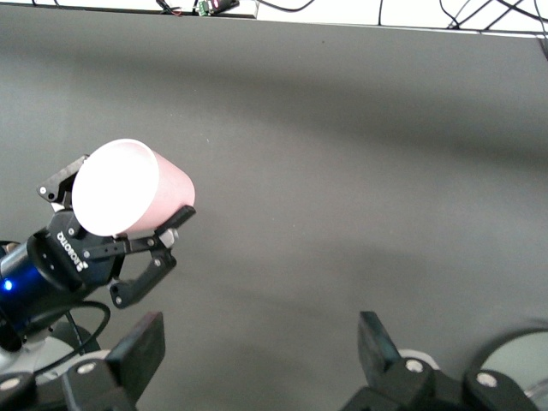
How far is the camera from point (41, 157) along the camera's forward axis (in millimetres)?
810

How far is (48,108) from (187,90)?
1.276ft

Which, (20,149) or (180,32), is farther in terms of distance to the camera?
(20,149)

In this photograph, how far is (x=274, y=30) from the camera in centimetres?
63.1

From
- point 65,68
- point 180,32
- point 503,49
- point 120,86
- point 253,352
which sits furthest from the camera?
point 65,68

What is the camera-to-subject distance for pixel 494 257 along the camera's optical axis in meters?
0.525

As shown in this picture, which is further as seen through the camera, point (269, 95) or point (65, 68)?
point (65, 68)

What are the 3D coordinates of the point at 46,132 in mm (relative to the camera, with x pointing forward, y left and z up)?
(805, 564, 183)

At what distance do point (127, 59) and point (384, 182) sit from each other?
2.013 feet

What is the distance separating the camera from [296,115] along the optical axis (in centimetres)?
61.9

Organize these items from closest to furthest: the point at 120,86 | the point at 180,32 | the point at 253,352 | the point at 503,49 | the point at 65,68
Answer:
the point at 503,49, the point at 253,352, the point at 180,32, the point at 120,86, the point at 65,68

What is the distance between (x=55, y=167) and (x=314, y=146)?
25.02 inches

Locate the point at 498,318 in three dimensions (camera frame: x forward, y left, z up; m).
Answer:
(0.524, -0.355, -0.179)

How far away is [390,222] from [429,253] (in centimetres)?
8.1

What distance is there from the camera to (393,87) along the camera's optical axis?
56.8 centimetres

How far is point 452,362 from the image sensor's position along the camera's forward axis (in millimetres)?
545

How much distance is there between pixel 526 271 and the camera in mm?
513

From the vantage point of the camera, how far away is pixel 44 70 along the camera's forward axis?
31.70 inches

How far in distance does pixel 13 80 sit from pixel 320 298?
3.036 feet

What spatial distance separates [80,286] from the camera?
299mm

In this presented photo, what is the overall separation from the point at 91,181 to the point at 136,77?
55.0 centimetres

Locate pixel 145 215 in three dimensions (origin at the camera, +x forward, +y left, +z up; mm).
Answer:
(265, 105, -7)

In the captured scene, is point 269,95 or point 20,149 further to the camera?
point 20,149
